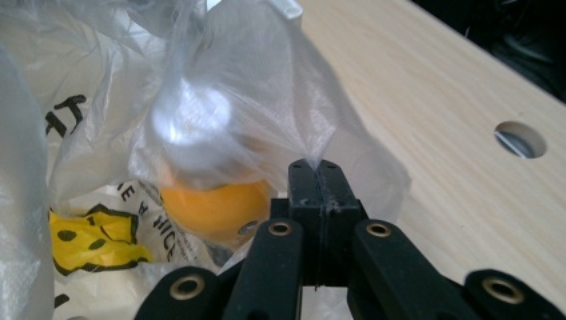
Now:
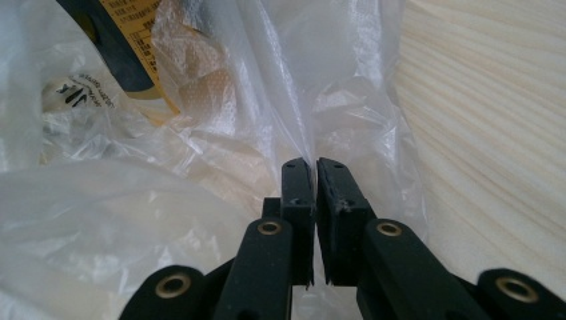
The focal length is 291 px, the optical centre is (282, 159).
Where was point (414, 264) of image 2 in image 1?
on the gripper
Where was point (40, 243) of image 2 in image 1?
out of view
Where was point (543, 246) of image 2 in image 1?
out of view
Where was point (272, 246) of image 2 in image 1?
on the gripper
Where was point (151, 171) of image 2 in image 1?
out of view
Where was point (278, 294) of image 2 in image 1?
on the gripper
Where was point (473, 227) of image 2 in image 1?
out of view
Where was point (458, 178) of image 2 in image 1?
out of view
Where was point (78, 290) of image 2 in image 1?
out of view
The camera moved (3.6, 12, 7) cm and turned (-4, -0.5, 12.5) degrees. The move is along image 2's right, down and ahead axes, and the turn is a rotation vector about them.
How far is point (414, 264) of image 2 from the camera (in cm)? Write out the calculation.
Match in image 1: it moves with the camera, so can't triangulate
Depth: about 5.7 cm
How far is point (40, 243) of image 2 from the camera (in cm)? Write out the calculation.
Match in image 1: out of view, so can't triangulate
Depth: about 14.7 cm
